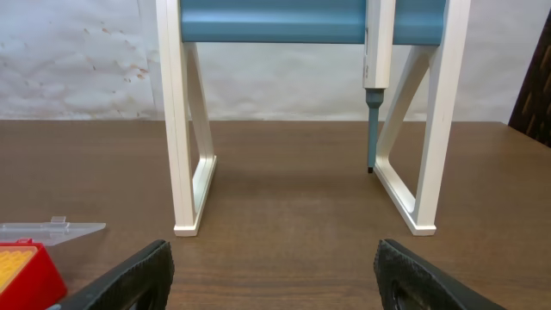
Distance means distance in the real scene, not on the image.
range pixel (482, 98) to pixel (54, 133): 911 millimetres
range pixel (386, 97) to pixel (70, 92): 671 millimetres
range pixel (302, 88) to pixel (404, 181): 281 millimetres
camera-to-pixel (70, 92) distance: 583 millimetres
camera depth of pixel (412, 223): 336 millimetres
